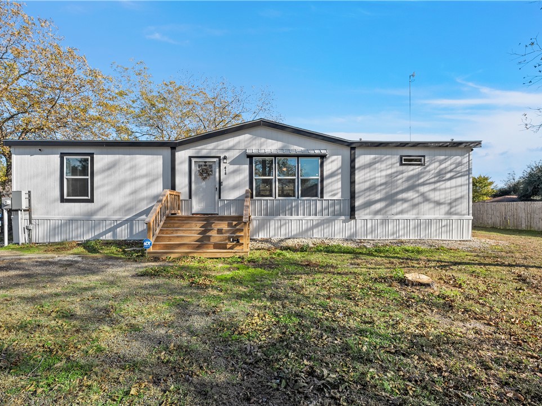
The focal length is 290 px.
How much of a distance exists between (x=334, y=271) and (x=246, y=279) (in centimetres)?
187

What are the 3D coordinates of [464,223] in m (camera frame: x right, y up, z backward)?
(6.56, -0.69, -9.96)

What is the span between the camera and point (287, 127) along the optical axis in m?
9.67

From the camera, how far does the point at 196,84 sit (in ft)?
70.1

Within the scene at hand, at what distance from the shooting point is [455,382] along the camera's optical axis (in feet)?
7.72

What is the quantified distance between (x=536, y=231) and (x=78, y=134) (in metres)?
22.3

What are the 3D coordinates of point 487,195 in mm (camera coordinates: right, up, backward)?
(17287, 567, -23576)

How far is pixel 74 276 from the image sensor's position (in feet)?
17.4

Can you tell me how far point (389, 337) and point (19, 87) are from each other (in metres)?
15.9

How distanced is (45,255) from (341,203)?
352 inches

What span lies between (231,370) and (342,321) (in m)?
1.59

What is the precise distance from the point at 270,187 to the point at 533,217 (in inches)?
534

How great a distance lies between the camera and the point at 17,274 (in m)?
5.38

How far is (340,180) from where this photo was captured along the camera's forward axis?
994 cm

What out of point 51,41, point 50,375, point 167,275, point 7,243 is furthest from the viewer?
point 51,41

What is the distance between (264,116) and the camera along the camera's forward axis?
22.6 m

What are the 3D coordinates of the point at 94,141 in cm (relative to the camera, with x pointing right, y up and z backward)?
(-582, 204, -918)

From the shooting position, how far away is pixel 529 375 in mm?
2496

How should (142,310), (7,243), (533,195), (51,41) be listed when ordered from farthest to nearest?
(533,195) > (51,41) > (7,243) > (142,310)

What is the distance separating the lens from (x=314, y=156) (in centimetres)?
986

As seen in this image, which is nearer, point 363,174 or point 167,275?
point 167,275

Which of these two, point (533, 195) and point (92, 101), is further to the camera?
point (533, 195)

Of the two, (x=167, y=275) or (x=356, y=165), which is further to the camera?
(x=356, y=165)
